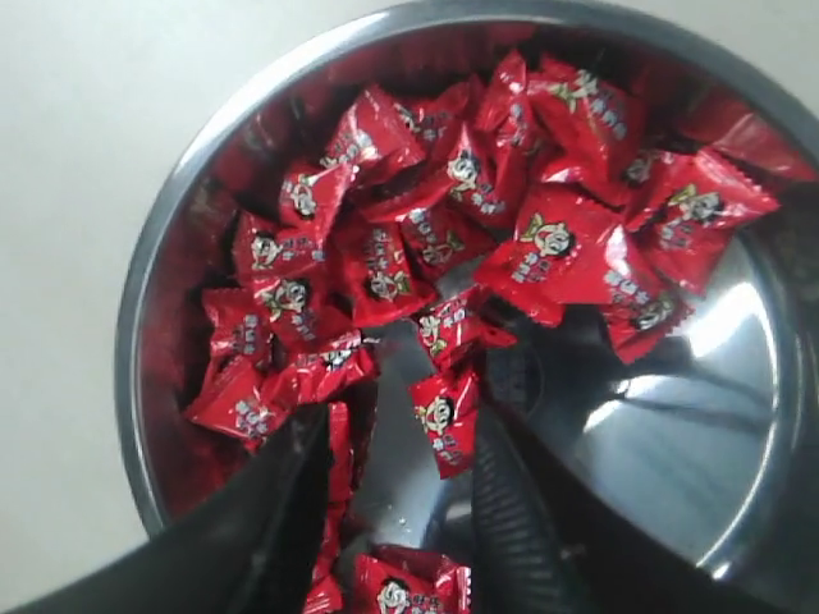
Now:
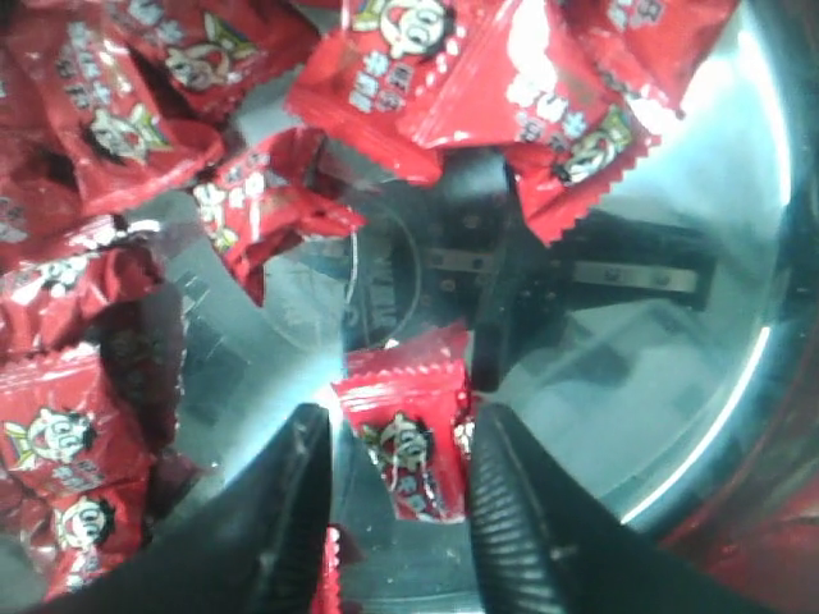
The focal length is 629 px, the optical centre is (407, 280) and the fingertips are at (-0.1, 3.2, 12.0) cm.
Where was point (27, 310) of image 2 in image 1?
[312, 377]
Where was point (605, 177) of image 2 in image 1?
[661, 328]
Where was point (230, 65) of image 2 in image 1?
[451, 254]
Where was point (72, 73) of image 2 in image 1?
[369, 252]
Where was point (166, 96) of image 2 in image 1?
[414, 267]
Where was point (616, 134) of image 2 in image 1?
[666, 305]
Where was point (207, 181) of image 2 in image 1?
[428, 314]
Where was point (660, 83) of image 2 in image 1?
[690, 280]
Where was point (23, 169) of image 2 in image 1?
[324, 299]
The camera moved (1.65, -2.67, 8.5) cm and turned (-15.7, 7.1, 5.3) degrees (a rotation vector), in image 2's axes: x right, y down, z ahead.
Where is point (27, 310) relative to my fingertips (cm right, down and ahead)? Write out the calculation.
In image 1: (312, 377)
Lens distortion: small
Corrected for the turn = (312, 377) rotated by (15.7, -7.1, -5.3) degrees = (232, 216)
Shift in x = 232 − 27 = 205 px
Pixels from centre = 232 − 407 = -175 px
Depth = (focal length × move right − pixels from centre × move ahead) ÷ shift = (629 × 1.65 − (-175) × 8.5) ÷ 205 = (1037.85 − (-1487.5)) ÷ 205 = 2525.35 ÷ 205 = 12.3 cm
Right of the camera = (x − centre x) × depth ÷ focal length = (27 − 407) × 12.3 ÷ 629 = -7.4 cm
Down from the camera = (y − centre y) × depth ÷ focal length = (310 − 280) × 12.3 ÷ 629 = 0.6 cm
Offset = (right, down, depth) − fingertips = (-7.4, 0.6, 12.3) − (-0.1, 3.2, 12.0) = (-7.3, -2.6, 0.3) cm
Is that point where the fingertips would close? no
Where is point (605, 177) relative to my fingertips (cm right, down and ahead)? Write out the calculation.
In image 1: (661, 328)
Lens distortion: small
Corrected for the turn = (661, 328) rotated by (15.7, -7.1, -5.3) degrees = (574, 136)
Shift in y = 136 − 177 = -41 px
Pixels from centre = 136 − 280 = -144 px
Depth = (focal length × move down − pixels from centre × move ahead) ÷ shift = (629 × (-2.67) − (-144) × 8.5) ÷ (-41) = (-1679.43 − (-1224)) ÷ (-41) = -455.43 ÷ (-41) = 11.1 cm
Right of the camera = (x − centre x) × depth ÷ focal length = (605 − 407) × 11.1 ÷ 629 = 3.5 cm
Down from the camera = (y − centre y) × depth ÷ focal length = (177 − 280) × 11.1 ÷ 629 = -1.8 cm
Offset = (right, down, depth) − fingertips = (3.5, -1.8, 11.1) − (-0.1, 3.2, 12.0) = (3.6, -5.0, -0.9) cm
Is that point where the fingertips would close? no
